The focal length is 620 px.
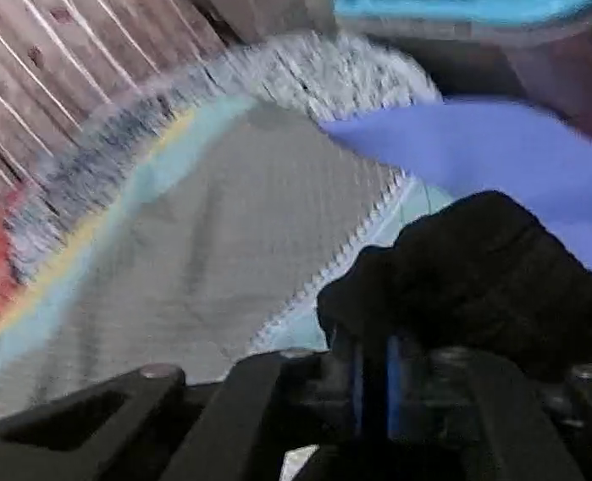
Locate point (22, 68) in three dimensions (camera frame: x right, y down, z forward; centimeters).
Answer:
(-54.5, -32.1, 112.8)

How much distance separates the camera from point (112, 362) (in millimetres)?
550

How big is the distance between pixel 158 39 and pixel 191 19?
79 millimetres

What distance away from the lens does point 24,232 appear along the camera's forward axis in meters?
0.80

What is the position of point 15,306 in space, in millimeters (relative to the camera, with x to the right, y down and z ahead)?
(-316, 78, 662)

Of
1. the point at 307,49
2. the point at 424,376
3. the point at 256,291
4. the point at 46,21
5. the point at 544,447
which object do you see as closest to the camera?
the point at 544,447

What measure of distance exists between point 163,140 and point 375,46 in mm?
253

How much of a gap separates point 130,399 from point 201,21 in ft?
4.12

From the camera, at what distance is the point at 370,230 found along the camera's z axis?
1.620ft

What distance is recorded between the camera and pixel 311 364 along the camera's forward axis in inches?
4.03

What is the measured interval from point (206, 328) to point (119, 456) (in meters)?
0.46

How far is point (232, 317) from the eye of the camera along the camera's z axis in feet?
1.71

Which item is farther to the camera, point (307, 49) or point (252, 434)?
point (307, 49)

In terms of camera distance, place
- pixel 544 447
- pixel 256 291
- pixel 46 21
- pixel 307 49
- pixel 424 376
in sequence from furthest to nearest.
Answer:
pixel 46 21 > pixel 307 49 > pixel 256 291 > pixel 424 376 > pixel 544 447

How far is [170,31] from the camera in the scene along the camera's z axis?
4.021 feet

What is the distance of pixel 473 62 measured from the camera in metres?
0.50

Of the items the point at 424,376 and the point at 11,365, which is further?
the point at 11,365

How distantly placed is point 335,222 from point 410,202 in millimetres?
63

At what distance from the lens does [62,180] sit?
81.9cm

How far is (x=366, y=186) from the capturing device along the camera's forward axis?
0.51 m

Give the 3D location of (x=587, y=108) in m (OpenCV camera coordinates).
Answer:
(0.220, -0.098, 0.437)

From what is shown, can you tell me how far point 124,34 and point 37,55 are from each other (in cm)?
18.1

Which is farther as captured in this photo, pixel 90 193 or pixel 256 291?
pixel 90 193
